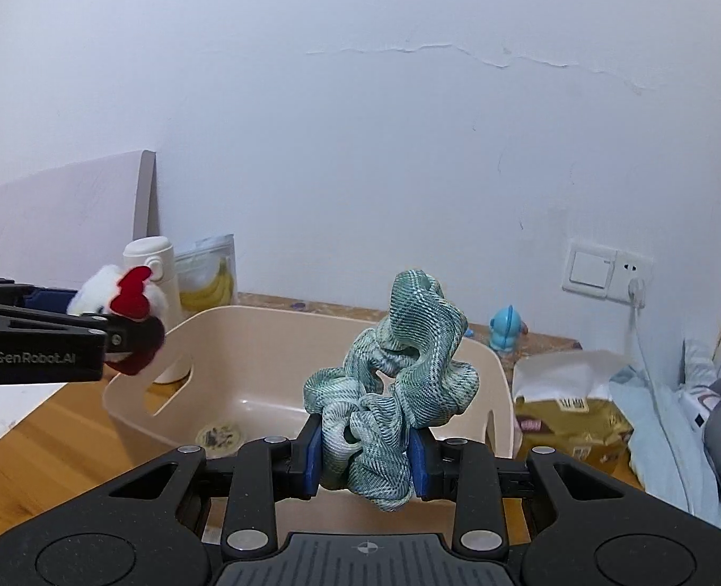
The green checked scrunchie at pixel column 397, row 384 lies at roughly 5 in from the camera.
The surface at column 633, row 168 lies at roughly 20 in from the camera.
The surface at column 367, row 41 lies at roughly 21 in from the camera.
